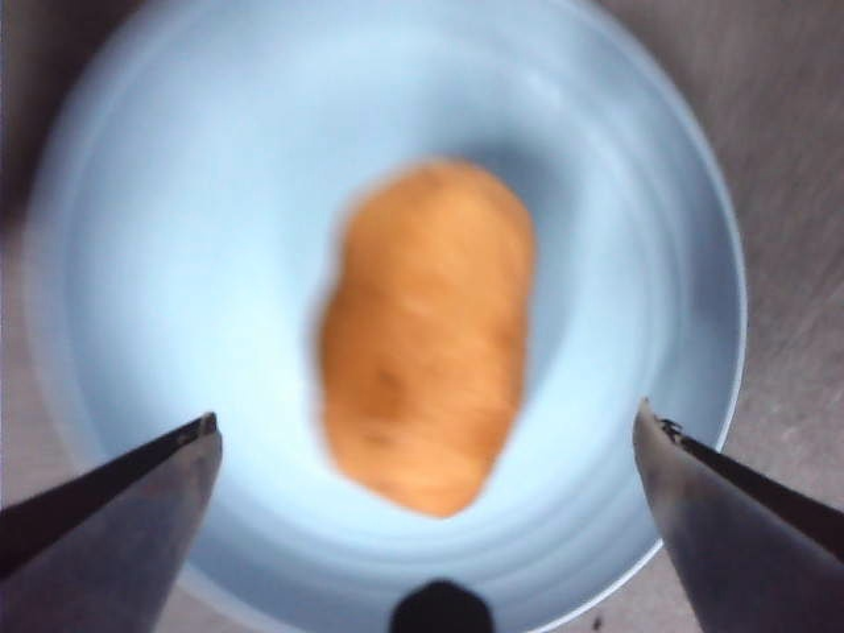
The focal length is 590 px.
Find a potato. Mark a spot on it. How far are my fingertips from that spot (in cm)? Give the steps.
Where the fingertips would meet: at (431, 429), depth ≈ 13.4 cm
Potato: at (426, 335), depth ≈ 14.4 cm
Forward = object depth - fingertip depth = 14.4 - 13.4 = 1.0 cm
Right of the fingertips ≈ -0.1 cm
Down from the fingertips ≈ -2.1 cm
Distance = sqrt(forward^2 + right^2 + down^2) = sqrt(1.0^2 + (-0.1)^2 + (-2.1)^2) = 2.3 cm
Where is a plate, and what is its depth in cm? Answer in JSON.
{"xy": [132, 264], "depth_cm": 18.8}
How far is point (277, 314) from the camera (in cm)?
19.6
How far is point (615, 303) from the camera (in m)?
0.188
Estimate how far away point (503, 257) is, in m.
0.143
